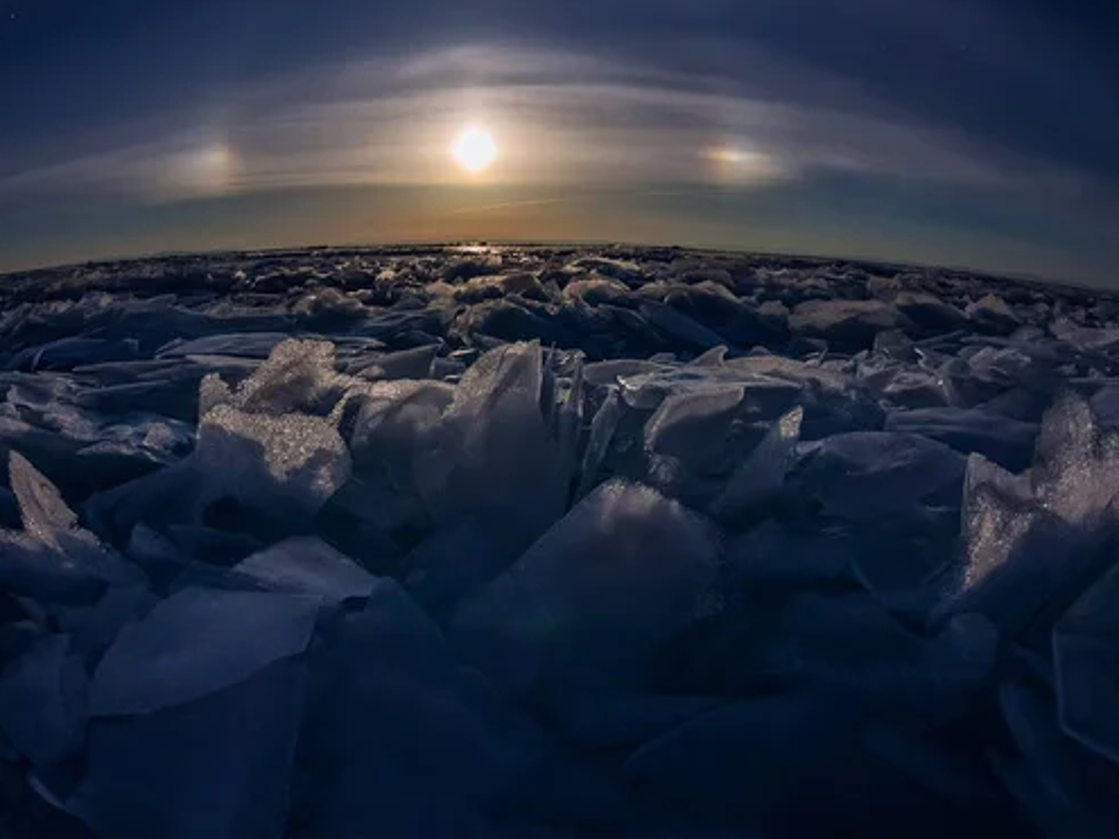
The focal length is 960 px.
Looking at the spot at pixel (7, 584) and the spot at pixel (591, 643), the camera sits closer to the spot at pixel (591, 643).
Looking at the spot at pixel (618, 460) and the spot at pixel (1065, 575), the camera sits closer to the spot at pixel (1065, 575).
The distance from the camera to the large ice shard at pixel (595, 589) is 1.74 m.
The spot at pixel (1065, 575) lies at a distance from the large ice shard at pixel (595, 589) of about 0.82 m.
